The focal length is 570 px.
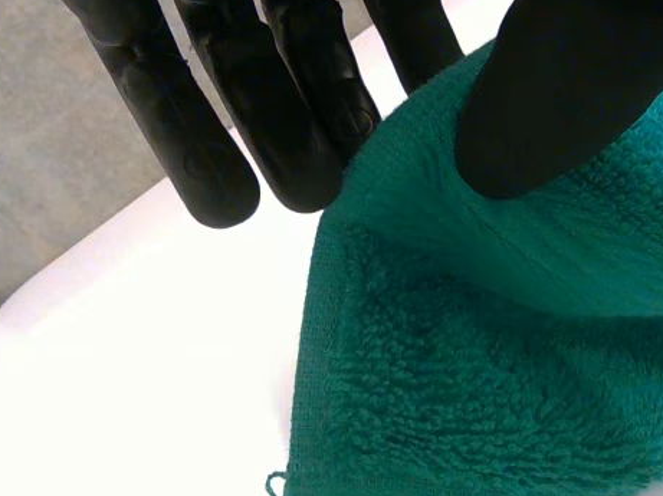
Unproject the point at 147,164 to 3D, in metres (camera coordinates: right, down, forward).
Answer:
(-0.212, -0.097, 0.663)

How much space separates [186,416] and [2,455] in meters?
0.17

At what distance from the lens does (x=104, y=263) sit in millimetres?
562

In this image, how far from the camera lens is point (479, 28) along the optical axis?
49.1cm

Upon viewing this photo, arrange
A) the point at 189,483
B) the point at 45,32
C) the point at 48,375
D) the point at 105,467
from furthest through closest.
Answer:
the point at 45,32 → the point at 48,375 → the point at 105,467 → the point at 189,483

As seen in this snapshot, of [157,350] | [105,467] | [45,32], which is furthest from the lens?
[45,32]

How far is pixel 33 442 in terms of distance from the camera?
0.38 metres

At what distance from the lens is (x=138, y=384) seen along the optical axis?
13.85 inches

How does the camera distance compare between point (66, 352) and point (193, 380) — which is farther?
point (66, 352)

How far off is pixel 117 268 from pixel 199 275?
15.3 cm

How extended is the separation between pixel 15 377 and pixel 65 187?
242mm

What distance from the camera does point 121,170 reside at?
65.6 centimetres

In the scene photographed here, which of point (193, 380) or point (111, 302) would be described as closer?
point (193, 380)

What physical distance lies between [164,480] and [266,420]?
5.8 centimetres

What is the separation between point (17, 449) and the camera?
38.1 cm

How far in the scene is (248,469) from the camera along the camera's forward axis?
24.8 centimetres

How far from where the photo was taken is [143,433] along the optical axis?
1.026 ft

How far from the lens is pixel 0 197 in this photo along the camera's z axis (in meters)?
0.63

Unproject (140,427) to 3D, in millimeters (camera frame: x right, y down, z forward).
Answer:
(-103, 97, 317)

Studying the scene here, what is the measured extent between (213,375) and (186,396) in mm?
18

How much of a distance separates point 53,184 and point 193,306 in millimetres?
347

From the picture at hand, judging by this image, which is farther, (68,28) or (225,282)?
(68,28)

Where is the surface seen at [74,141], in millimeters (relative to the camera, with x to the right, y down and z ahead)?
(-280, -117, 628)
